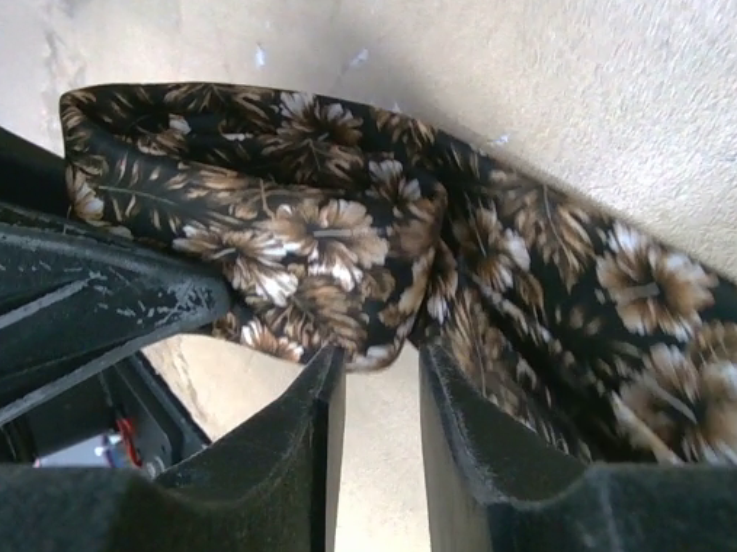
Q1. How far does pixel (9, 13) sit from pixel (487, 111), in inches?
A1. 16.4 in or so.

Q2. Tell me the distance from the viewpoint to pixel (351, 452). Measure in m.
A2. Roughly 0.248 m from the viewpoint.

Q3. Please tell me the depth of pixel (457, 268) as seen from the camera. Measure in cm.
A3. About 16.8 cm.

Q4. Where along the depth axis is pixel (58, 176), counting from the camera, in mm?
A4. Roughly 170 mm.

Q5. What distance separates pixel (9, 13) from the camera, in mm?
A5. About 438 mm from the camera.

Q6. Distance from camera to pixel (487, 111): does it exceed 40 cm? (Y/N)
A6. N.

